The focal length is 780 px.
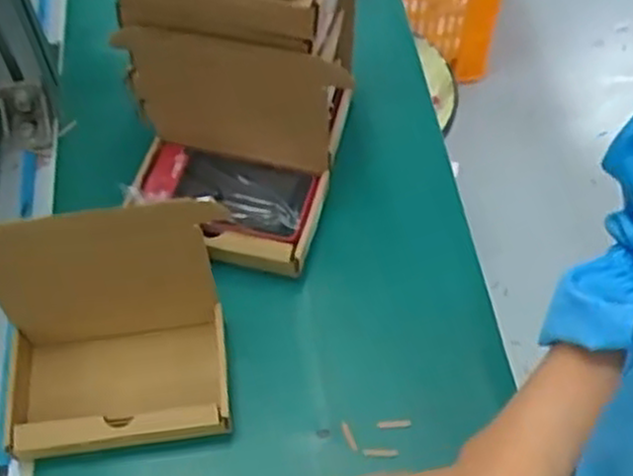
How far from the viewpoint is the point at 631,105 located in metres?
2.06

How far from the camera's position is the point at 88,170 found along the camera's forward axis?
0.67m

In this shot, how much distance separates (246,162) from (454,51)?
1.36 metres

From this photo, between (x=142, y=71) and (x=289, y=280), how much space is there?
0.18m

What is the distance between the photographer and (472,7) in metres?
1.75

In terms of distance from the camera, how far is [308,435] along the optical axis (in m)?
0.48

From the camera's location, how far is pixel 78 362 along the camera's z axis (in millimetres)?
508

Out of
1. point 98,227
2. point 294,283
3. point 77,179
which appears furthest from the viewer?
point 77,179

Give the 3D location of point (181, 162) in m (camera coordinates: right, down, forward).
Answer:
(-0.098, -0.055, 0.564)

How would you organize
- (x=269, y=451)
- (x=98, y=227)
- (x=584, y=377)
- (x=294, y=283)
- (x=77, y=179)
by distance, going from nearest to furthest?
(x=584, y=377) → (x=98, y=227) → (x=269, y=451) → (x=294, y=283) → (x=77, y=179)

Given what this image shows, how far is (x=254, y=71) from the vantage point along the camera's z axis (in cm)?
50.5

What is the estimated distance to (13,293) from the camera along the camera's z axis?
462 mm

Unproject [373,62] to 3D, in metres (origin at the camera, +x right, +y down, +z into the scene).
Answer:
(0.043, -0.132, 0.586)

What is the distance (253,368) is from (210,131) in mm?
179

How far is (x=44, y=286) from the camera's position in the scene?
0.46 m

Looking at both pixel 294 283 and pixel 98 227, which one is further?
pixel 294 283

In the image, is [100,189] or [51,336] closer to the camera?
[51,336]

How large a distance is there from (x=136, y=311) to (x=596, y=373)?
0.917ft

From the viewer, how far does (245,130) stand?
563 mm

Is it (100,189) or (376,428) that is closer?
(376,428)

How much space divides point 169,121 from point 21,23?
0.12 meters

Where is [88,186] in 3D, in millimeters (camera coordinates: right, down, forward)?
(-197, -44, 667)

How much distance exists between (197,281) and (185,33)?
159mm
